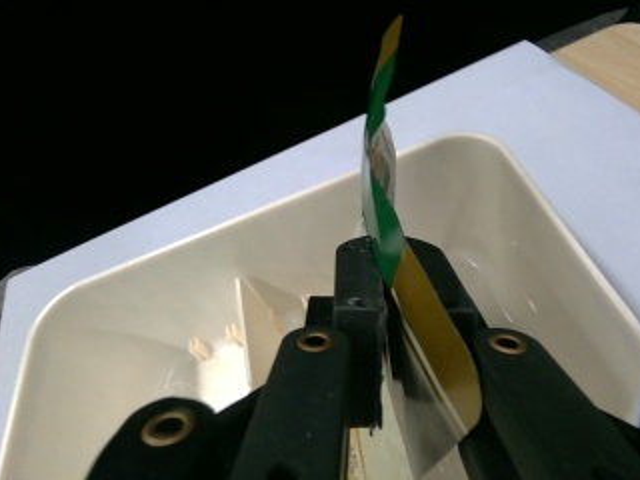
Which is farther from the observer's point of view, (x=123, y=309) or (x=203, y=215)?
(x=203, y=215)

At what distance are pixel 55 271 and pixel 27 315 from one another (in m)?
0.04

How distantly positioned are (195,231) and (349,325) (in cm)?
29.7

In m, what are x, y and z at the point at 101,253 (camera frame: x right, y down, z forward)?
(-0.184, 0.011, 0.374)

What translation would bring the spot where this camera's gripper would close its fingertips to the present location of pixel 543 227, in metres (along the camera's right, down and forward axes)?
(0.077, -0.012, 0.061)

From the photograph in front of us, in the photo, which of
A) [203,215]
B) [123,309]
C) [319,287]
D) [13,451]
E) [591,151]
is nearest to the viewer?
[13,451]

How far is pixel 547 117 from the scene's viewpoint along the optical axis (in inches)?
12.24

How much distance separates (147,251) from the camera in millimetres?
358

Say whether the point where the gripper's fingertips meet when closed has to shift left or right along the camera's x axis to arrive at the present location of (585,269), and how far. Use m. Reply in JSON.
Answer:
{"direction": "right", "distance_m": 0.079}

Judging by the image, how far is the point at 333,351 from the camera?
0.07 m

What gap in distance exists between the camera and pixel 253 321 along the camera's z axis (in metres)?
0.22

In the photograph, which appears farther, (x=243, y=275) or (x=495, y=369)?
(x=243, y=275)

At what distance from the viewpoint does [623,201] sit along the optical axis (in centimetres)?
25.4

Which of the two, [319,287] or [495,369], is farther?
[319,287]

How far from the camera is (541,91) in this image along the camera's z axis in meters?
0.33

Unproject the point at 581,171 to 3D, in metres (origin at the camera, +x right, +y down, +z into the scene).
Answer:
(0.171, -0.045, 0.276)

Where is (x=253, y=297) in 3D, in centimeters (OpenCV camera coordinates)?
(-3.6, 3.1, 23.6)

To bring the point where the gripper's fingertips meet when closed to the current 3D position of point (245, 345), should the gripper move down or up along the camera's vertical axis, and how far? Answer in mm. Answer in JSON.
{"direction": "down", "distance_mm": 43}

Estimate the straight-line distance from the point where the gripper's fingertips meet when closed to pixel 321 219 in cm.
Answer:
11.1

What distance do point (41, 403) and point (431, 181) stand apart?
0.682 feet

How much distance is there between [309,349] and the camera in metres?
0.07

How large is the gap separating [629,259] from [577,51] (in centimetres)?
23.4

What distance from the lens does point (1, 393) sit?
319 mm

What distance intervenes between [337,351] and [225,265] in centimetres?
16.9

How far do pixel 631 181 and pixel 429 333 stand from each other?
0.861 feet

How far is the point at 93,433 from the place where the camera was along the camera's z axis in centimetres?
21.3

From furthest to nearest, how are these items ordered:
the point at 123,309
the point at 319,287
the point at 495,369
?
the point at 319,287 → the point at 123,309 → the point at 495,369
